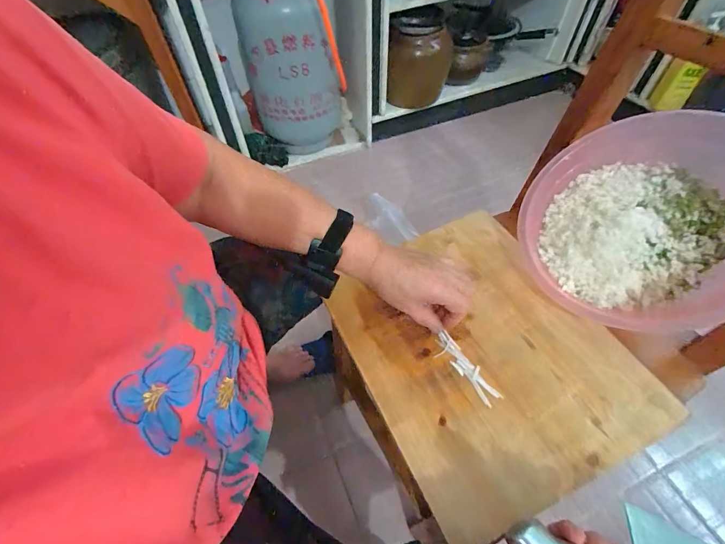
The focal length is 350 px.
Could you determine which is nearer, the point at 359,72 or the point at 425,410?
the point at 425,410

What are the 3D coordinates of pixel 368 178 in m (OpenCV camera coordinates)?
(0.023, -0.391, 1.488)

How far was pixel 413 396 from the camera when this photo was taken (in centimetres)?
40.8

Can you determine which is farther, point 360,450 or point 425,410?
point 360,450

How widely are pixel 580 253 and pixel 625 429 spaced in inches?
8.48

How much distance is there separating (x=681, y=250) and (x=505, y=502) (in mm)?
374

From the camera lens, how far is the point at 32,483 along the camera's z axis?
14.4cm

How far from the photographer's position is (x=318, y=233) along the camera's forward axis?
15.14 inches

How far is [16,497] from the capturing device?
138 millimetres

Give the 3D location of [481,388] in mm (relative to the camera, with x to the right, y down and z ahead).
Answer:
(135, 134, 404)

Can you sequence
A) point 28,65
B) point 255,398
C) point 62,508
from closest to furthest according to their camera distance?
point 62,508, point 28,65, point 255,398

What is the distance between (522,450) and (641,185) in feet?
1.234

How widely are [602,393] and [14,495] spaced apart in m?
0.503

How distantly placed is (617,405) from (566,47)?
1.627m

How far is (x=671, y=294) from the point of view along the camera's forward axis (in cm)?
45.8

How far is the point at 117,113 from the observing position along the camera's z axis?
0.766 feet

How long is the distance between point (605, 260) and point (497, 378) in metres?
0.208

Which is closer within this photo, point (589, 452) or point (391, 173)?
point (589, 452)

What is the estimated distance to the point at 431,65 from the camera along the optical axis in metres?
1.348

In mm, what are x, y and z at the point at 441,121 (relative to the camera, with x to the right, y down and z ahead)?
(332, -639, 1539)

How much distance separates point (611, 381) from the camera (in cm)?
42.1

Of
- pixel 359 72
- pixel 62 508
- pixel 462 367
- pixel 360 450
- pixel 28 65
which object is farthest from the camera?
pixel 359 72

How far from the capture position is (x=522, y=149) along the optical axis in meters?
1.546
